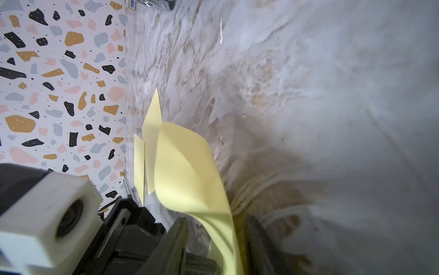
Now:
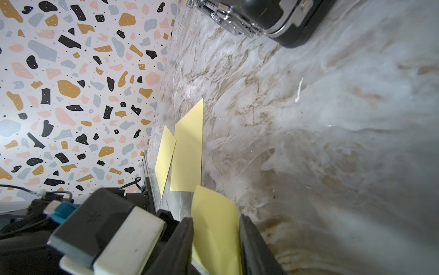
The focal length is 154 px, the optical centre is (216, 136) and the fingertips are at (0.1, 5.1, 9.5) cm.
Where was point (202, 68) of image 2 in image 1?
[151, 60]
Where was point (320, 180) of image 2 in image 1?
[250, 102]
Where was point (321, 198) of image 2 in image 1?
[254, 119]
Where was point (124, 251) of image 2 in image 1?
[31, 210]
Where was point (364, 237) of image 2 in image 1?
[290, 133]
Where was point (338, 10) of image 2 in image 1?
out of view
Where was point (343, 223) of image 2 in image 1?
[274, 131]
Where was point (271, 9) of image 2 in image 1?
out of view
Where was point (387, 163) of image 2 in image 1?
[291, 53]
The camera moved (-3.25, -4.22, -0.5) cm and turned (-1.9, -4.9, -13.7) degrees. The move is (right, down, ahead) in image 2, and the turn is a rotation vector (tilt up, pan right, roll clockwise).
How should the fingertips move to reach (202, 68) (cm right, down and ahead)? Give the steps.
In image 1: (151, 60)
Lens distortion: small
With the camera's turn undone = (151, 60) rotated by (1.9, 4.9, 13.7) degrees = (185, 44)
Disparity in y = 44 - 68 = -24 px
Pixels from centre = 44 - 136 = -92 px
Depth = (focal length × move down - pixels from centre × move ahead) / disparity = (154 × (-4.22) - (-92) × (-0.5)) / (-24) = (-649.88 - 46) / (-24) = -695.88 / (-24) = 29.0 cm
Right of the camera ≈ -2.7 cm
Down from the camera ≈ -12.0 cm
From the fingertips = (right, down, depth) - fingertips = (-2.7, -12.0, 29.0) - (0.1, 5.1, 9.5) = (-2.8, -17.1, 19.5) cm
Between the fingers? no
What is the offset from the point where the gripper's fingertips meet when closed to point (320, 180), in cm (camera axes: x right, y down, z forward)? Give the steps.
In image 1: (250, 102)
Lens distortion: small
With the camera's turn undone = (250, 102) rotated by (1.9, 4.9, 13.7) degrees = (272, 107)
Disparity in y = 107 - 180 = -73 px
Pixels from centre = 107 - 136 = -29 px
Depth = (focal length × move down - pixels from centre × move ahead) / disparity = (154 × (-4.22) - (-29) × (-0.5)) / (-73) = (-649.88 - 14.5) / (-73) = -664.38 / (-73) = 9.1 cm
Right of the camera ≈ 6.2 cm
Down from the camera ≈ 2.4 cm
From the fingertips = (right, down, depth) - fingertips = (6.2, 2.4, 9.1) - (0.1, 5.1, 9.5) = (6.1, -2.7, -0.4) cm
Between the fingers? no
